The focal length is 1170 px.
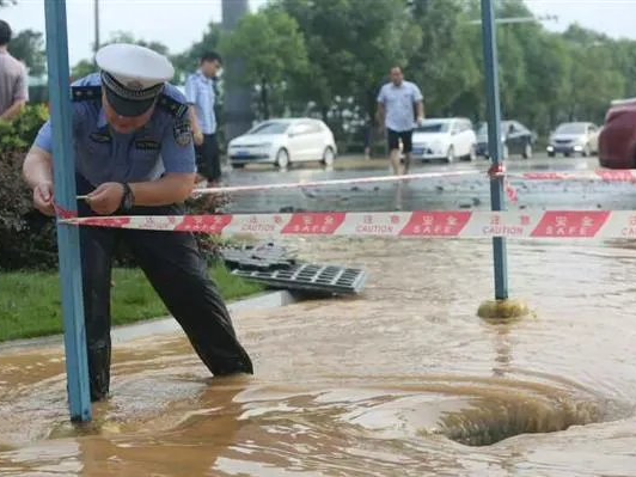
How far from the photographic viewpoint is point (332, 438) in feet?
14.8

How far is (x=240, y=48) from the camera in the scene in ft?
162

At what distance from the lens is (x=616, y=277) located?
8757 mm

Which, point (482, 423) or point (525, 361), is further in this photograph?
point (525, 361)

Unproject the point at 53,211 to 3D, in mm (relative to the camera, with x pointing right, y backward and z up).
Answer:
(-1059, -4658, 110)

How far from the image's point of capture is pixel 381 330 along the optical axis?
7017 millimetres

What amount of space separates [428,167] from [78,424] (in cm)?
3074

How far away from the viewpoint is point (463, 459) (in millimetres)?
4195

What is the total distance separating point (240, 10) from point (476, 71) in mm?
13885

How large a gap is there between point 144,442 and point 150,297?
3.40 m

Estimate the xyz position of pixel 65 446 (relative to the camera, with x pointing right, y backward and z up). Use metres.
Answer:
(-0.96, -4.40, -0.79)

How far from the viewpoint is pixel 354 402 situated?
5124 mm

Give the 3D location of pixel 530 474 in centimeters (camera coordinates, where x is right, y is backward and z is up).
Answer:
(73, -401, -81)

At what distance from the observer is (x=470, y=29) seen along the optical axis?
2516 inches

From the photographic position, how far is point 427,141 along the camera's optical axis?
130 ft

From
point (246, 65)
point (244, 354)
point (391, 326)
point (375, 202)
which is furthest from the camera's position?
point (246, 65)

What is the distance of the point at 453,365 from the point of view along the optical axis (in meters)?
5.96

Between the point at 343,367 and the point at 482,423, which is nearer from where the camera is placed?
the point at 482,423

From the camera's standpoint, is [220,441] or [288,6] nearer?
[220,441]

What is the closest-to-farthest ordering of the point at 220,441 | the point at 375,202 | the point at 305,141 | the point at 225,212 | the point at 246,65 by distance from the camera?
the point at 220,441 → the point at 225,212 → the point at 375,202 → the point at 305,141 → the point at 246,65

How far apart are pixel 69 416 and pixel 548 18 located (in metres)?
78.7

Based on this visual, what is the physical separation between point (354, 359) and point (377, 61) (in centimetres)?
4625

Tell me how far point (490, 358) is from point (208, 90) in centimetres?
798
